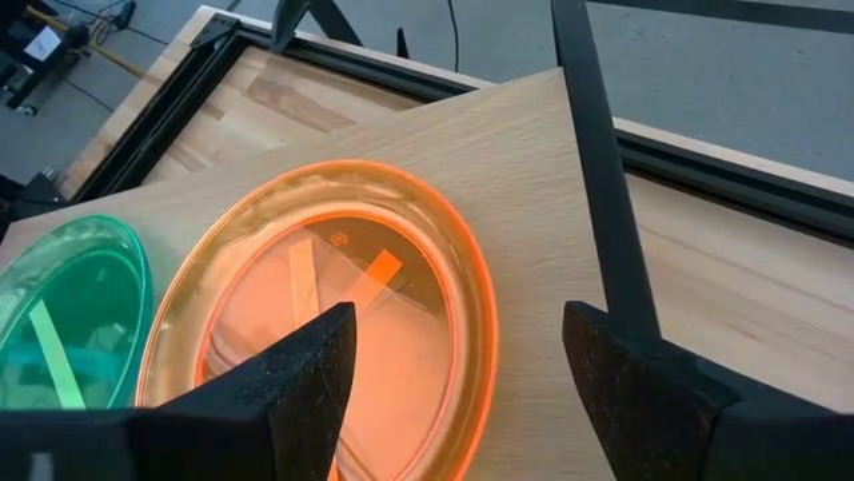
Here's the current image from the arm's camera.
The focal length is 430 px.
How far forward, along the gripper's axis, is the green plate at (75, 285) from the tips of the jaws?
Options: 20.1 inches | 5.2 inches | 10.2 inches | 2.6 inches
5.2 inches
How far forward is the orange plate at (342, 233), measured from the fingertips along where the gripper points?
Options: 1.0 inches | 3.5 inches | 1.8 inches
3.5 inches
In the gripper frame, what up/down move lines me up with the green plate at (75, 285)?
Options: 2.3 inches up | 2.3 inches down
2.3 inches down
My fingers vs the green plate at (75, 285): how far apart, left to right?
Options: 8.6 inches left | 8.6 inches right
8.6 inches left
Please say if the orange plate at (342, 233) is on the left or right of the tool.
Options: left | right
left
